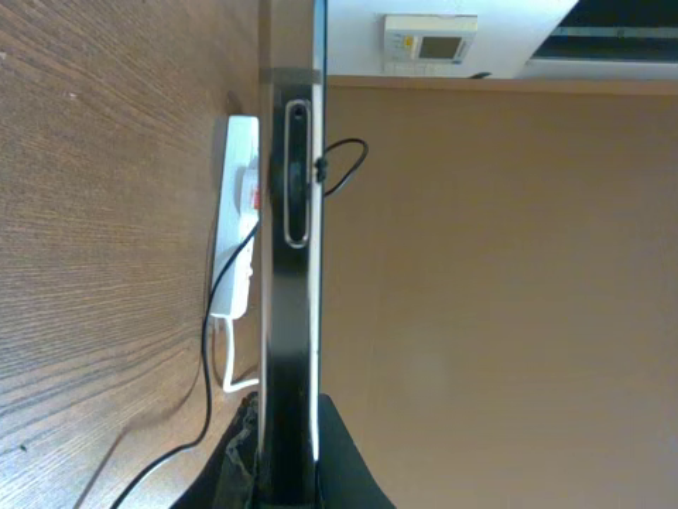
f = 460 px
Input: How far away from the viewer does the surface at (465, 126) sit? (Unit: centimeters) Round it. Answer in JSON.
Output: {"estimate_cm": 85}
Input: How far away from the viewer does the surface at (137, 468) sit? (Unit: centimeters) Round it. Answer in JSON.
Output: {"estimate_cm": 33}
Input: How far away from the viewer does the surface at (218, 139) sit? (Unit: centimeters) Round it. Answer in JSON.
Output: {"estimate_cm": 43}
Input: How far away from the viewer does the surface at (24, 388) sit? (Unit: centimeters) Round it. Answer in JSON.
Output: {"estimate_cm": 21}
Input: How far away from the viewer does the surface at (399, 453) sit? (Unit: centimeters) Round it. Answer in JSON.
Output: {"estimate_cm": 83}
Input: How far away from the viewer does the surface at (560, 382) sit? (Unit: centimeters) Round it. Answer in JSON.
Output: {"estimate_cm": 81}
